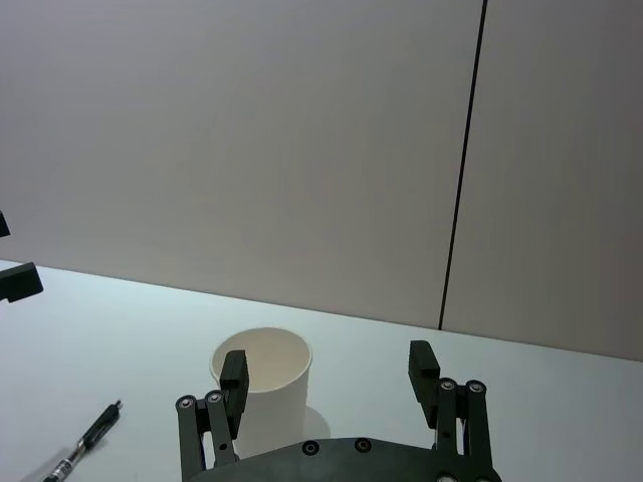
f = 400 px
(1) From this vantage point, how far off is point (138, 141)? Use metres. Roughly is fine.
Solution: 0.58
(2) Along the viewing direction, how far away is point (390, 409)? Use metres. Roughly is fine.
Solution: 0.43
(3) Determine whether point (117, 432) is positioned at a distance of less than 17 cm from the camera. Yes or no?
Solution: no
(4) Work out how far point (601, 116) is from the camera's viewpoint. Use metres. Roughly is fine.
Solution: 0.39
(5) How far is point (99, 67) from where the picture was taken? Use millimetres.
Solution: 553
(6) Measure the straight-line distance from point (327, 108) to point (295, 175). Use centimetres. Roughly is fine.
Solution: 10
